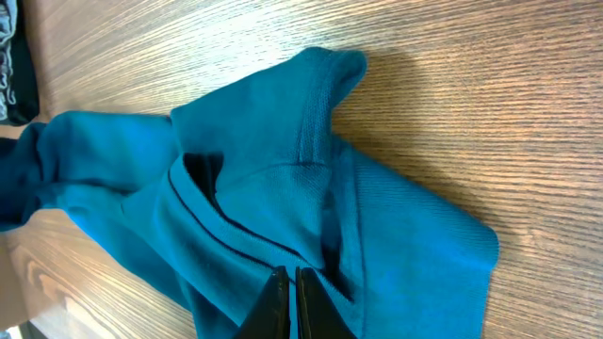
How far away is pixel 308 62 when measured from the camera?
0.159m

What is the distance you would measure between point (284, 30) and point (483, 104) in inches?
4.73

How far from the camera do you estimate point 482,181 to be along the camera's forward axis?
146mm

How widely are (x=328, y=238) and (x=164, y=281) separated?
21.7cm

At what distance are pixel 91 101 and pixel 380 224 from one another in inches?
13.78

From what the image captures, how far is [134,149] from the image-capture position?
0.285m

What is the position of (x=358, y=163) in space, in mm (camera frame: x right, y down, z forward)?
(31, -3, 158)

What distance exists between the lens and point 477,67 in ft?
0.451

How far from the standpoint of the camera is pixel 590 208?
12.6 centimetres

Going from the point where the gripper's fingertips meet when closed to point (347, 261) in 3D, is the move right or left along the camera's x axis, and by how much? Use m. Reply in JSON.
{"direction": "right", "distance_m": 0.028}

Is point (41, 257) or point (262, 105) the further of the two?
point (41, 257)

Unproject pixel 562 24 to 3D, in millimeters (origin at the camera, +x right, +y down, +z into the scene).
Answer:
(104, -57, 119)

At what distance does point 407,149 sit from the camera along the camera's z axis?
16.2cm

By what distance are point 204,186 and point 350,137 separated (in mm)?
103

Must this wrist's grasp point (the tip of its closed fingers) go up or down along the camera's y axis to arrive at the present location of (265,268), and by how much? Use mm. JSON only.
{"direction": "down", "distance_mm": 27}

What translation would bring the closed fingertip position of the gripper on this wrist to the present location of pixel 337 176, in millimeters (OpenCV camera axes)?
(21, -31, 66)

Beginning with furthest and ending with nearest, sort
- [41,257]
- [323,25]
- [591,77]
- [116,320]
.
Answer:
[41,257], [116,320], [323,25], [591,77]

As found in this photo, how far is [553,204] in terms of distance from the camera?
0.132 m

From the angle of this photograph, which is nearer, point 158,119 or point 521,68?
point 521,68

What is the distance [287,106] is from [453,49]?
8.3cm

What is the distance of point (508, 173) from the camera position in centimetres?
13.9

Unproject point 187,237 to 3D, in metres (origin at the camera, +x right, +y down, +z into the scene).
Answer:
(-0.078, 0.049, 0.214)

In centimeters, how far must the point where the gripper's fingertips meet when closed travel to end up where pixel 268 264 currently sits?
10.1

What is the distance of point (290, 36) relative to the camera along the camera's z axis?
7.35 inches

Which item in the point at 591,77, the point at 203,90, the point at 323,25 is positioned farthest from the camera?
the point at 203,90

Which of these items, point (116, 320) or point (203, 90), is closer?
point (203, 90)
